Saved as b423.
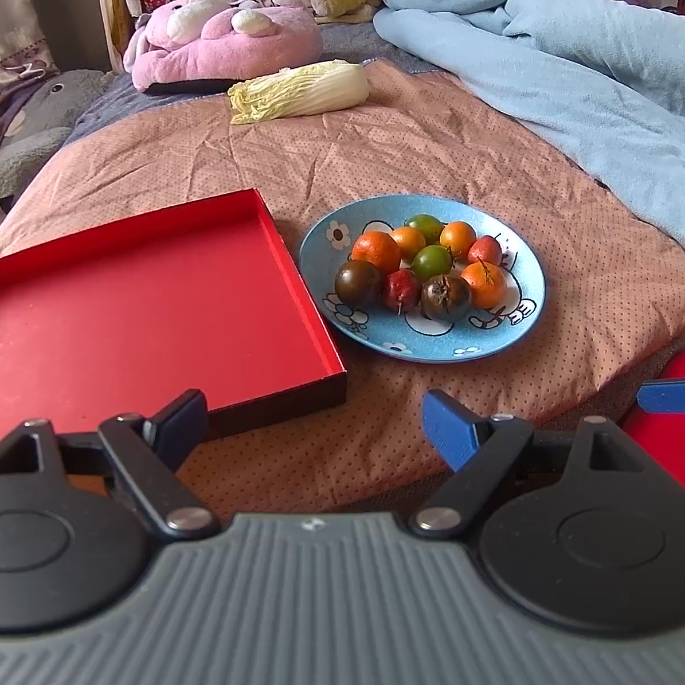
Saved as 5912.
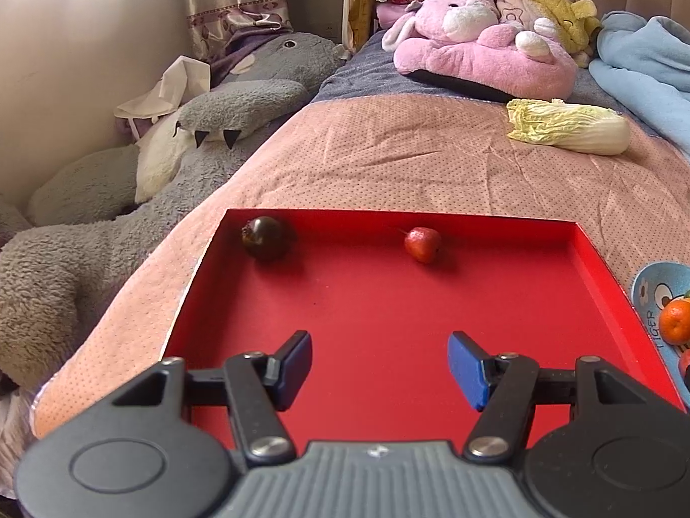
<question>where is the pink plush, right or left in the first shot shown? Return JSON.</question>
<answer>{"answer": "left"}</answer>
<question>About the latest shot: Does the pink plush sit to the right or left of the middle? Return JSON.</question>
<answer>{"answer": "right"}</answer>
